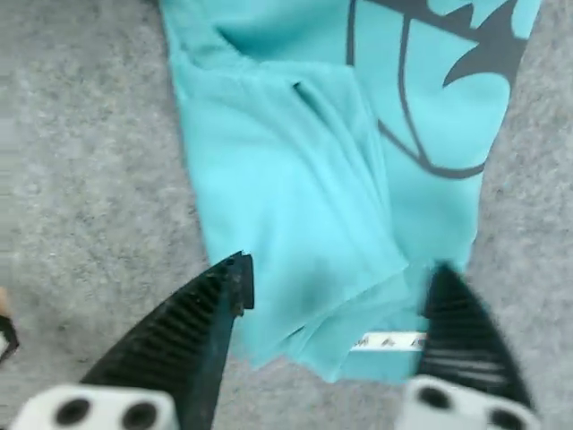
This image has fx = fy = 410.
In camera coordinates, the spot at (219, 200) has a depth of 17.9 cm.
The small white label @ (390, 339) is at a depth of 20.6 cm.
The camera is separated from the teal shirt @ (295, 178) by 17.3 cm.
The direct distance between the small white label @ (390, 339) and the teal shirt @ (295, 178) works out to 9.9 cm.
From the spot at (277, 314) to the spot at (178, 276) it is 5.4 cm.
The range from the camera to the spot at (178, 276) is 20.6 cm.
